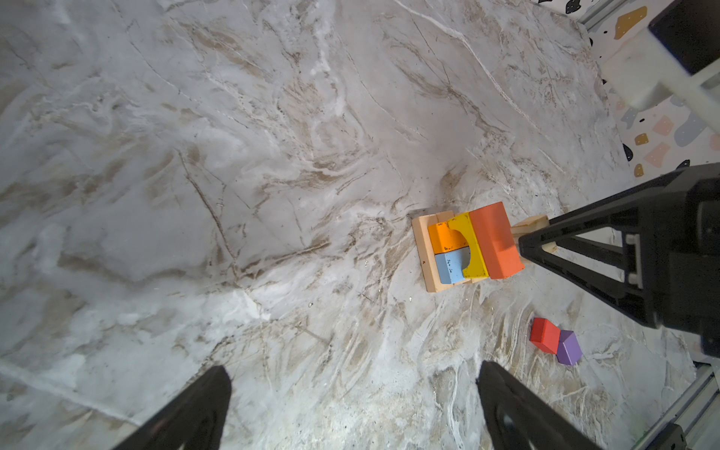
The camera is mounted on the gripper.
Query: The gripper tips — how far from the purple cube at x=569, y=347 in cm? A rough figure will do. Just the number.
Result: 36
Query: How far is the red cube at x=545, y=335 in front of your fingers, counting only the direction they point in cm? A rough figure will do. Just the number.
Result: 16
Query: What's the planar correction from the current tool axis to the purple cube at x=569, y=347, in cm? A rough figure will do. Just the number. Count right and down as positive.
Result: [27, 18]
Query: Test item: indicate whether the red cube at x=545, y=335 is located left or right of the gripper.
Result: right
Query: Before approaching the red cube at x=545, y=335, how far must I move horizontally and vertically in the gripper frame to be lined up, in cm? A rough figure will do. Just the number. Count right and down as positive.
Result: [23, 15]
